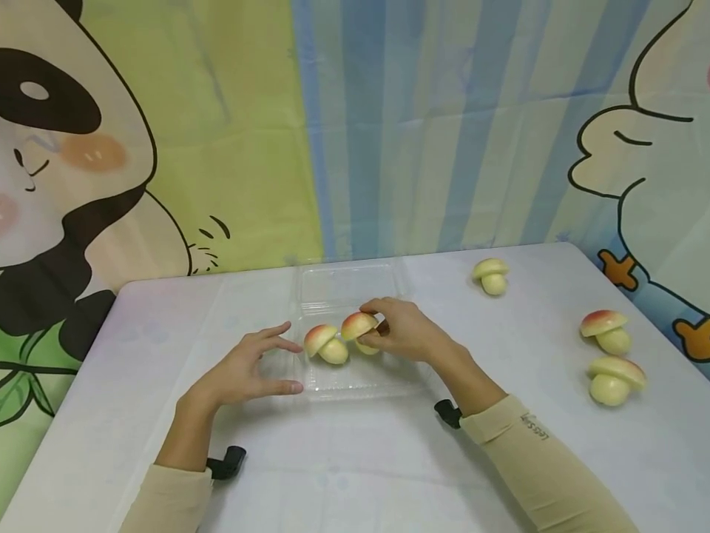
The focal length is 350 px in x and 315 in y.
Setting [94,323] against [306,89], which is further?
[94,323]

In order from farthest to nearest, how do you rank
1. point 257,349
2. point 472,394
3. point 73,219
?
1. point 73,219
2. point 257,349
3. point 472,394

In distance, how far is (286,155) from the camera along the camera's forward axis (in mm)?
564

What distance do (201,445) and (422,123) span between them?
0.587 meters

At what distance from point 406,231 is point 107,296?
0.627 meters

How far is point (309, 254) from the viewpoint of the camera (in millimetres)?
743

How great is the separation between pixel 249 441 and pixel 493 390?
336 mm

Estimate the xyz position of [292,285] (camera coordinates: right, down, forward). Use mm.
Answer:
(-129, 43, 708)

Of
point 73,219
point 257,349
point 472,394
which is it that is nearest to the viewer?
point 472,394

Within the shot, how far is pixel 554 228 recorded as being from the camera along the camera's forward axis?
2.587 ft

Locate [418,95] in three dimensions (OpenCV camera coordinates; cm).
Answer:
(9.3, -28.3, 52.3)

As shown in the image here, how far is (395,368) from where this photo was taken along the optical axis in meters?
0.567

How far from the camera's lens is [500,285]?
2.225 feet

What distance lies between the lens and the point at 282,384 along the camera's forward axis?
460 millimetres

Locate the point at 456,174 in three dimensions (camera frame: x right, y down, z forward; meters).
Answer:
(0.183, -0.184, 0.643)

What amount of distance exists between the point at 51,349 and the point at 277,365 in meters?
0.367

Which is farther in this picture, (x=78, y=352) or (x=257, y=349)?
(x=78, y=352)

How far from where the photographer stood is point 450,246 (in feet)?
2.545

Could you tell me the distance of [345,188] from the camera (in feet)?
2.048

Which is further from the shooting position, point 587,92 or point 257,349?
point 587,92

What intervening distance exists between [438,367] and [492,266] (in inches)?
11.86

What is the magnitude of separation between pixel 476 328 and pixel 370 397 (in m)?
0.230

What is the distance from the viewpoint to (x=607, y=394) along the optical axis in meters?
0.519
